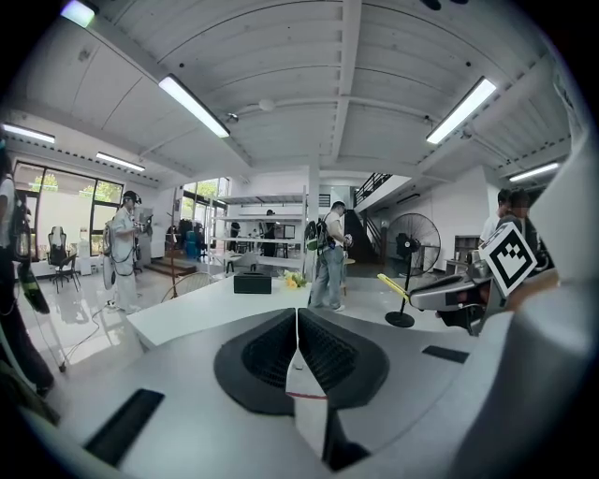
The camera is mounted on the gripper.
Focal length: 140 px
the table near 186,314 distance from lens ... 42 centimetres
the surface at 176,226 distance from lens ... 429 centimetres
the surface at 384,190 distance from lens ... 410 centimetres
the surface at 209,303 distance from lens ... 54 centimetres
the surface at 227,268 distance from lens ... 220 centimetres
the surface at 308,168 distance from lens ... 287 centimetres
